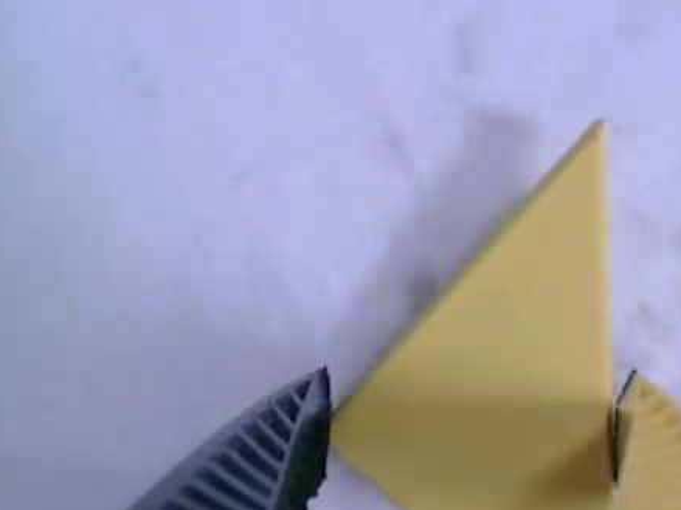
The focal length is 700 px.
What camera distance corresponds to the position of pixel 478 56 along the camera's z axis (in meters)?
0.12

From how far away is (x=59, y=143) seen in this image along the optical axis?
12.8 centimetres

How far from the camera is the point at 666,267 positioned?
0.398 ft

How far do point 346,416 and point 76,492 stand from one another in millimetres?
55

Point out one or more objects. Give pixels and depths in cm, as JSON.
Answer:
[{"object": "yellow triangle", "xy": [514, 349], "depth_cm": 11.2}]

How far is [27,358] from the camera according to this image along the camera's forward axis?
0.13 m

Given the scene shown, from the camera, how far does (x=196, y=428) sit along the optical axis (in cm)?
13.1

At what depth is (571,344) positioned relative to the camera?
110 mm

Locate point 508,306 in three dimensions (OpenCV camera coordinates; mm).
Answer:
(27, 8, 111)

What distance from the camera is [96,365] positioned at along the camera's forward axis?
5.18 inches

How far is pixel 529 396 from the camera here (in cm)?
11.2

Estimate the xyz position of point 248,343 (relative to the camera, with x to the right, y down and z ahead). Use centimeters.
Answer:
(-1.7, 1.6, 12.9)

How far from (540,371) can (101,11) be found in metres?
0.10

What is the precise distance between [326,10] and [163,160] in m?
0.04

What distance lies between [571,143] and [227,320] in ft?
0.23
